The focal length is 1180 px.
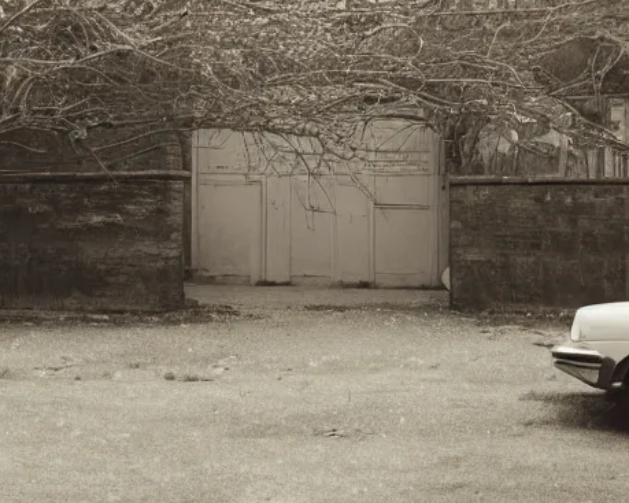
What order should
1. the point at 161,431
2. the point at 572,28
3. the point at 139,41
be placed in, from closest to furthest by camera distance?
the point at 161,431 < the point at 139,41 < the point at 572,28

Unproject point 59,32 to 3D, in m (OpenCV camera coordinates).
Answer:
(-2.69, -2.31, 12.32)

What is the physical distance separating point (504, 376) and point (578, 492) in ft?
13.7

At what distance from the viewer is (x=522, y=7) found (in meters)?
15.3

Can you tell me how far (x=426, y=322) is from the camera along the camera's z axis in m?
13.9

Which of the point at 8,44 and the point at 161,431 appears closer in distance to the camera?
the point at 161,431

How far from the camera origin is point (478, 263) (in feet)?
48.1

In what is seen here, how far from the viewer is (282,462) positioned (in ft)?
21.9

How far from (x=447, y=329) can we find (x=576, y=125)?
4034mm

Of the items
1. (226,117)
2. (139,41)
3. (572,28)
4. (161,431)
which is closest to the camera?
(161,431)

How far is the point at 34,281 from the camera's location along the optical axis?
14.4m

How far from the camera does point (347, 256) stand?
16967 millimetres

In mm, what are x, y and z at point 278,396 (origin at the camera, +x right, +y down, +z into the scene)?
(-274, 1114, 9039)

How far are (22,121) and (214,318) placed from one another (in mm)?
3215

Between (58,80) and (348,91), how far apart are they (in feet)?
10.7

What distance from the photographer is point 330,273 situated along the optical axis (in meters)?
17.0

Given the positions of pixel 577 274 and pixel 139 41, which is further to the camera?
pixel 577 274

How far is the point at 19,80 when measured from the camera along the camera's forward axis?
12.6 m

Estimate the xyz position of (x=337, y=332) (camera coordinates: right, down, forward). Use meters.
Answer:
(0.26, 0.89, 12.96)

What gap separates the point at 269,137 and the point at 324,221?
143cm

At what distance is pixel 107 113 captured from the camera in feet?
45.6

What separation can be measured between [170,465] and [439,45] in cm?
869

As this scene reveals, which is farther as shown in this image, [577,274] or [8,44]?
[577,274]
